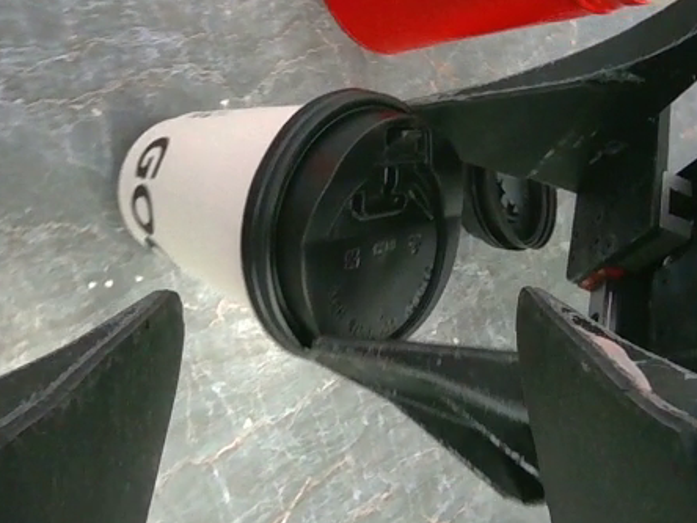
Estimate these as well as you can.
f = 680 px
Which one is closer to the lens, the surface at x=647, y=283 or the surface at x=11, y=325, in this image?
the surface at x=647, y=283
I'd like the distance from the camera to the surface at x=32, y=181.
265 mm
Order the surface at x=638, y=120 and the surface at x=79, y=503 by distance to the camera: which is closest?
the surface at x=79, y=503
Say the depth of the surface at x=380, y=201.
212 mm
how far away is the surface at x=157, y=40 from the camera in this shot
296 mm
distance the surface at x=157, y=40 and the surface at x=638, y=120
203 mm
